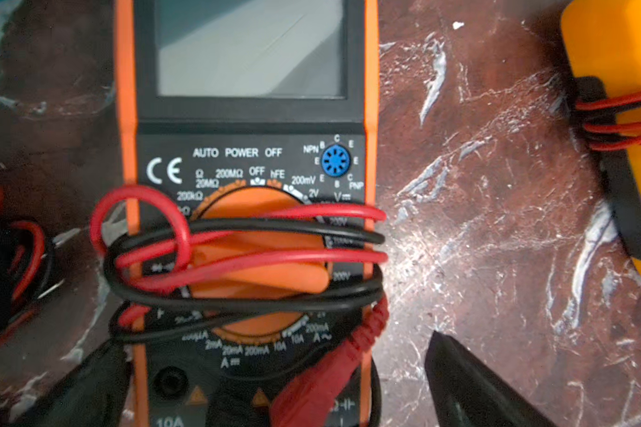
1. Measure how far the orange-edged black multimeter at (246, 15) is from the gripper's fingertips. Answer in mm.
~95 mm
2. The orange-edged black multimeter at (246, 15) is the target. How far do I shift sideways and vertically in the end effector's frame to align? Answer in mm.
left by 9 mm, then up by 85 mm
